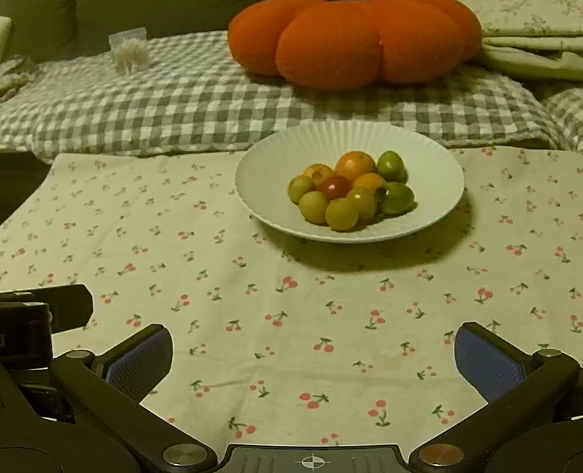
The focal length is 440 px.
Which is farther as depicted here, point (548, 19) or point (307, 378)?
point (548, 19)

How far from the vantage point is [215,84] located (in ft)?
1.847

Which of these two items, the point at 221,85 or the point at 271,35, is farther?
the point at 221,85

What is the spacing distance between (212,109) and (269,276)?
11.12 inches

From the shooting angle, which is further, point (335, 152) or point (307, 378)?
point (335, 152)

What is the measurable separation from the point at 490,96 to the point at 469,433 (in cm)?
53.9

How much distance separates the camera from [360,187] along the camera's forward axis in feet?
1.184

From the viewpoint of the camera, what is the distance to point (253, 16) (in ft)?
1.728

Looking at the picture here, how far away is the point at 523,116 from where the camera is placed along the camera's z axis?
1.525 ft

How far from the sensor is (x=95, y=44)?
103.8cm

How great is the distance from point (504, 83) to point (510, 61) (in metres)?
0.067

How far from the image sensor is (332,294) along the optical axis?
325 mm

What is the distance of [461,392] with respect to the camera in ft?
0.786

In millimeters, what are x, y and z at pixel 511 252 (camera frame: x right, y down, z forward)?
(186, 14, 336)

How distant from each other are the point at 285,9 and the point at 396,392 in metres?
0.479

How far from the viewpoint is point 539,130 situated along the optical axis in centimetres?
43.2

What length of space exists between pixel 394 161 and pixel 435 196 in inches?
2.36

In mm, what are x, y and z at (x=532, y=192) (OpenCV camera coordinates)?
(249, -45, 403)

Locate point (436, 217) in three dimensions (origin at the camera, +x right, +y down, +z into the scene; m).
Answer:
(0.114, -0.015, 0.329)

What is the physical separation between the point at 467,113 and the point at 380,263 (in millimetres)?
261

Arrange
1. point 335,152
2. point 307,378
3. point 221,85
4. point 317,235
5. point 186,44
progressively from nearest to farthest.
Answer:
point 307,378
point 317,235
point 335,152
point 221,85
point 186,44

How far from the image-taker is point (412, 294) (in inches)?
12.23

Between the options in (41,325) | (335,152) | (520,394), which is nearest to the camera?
(520,394)
